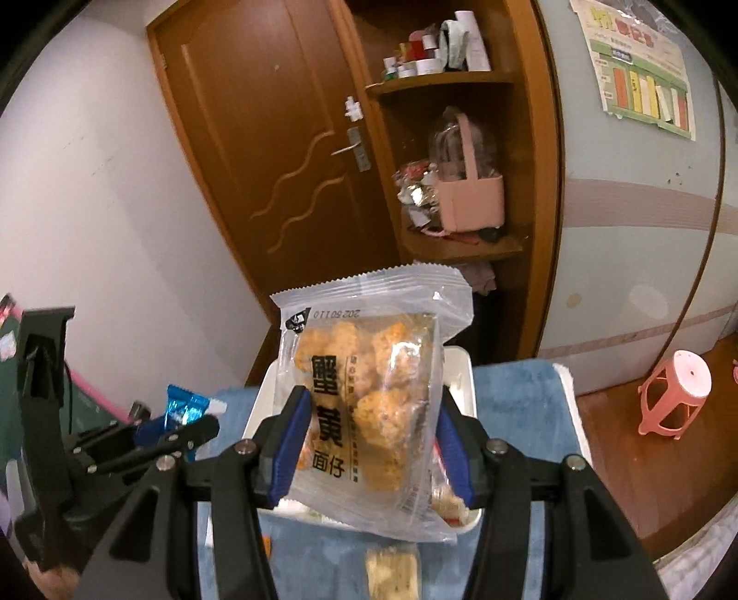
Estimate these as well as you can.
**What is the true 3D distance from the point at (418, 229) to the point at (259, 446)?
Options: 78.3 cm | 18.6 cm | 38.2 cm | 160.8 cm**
78.3 cm

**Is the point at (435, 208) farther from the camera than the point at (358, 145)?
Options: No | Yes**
No

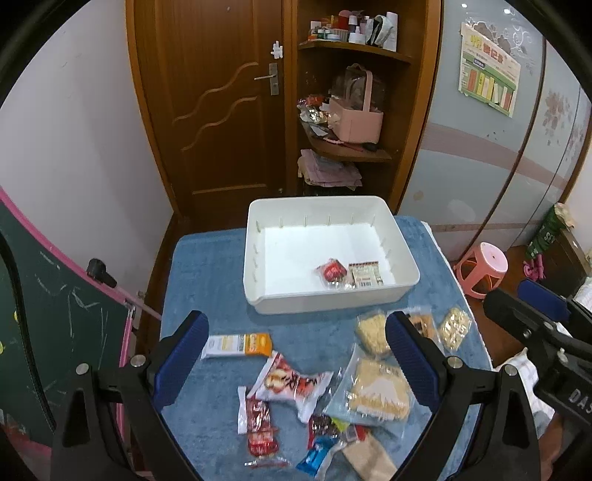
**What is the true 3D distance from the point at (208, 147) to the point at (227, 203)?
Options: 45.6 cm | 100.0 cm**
45.6 cm

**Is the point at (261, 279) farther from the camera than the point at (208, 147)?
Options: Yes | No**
No

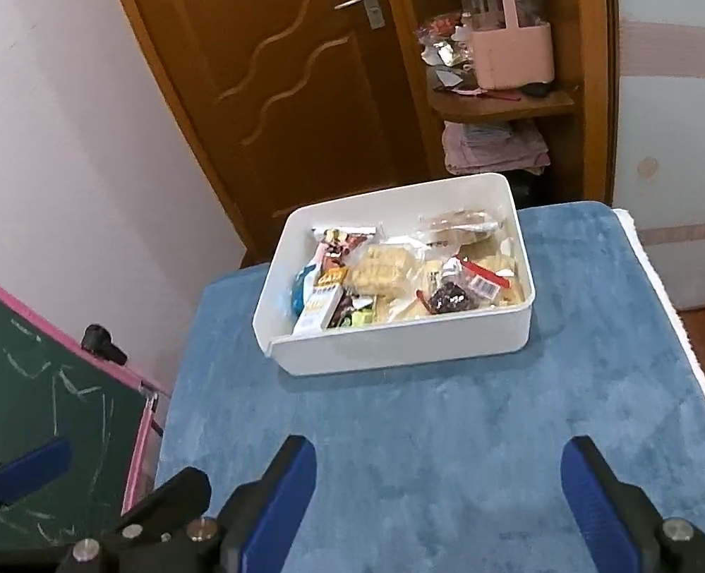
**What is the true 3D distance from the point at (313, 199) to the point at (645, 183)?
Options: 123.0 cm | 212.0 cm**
123.0 cm

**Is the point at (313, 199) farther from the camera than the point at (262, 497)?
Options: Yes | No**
Yes

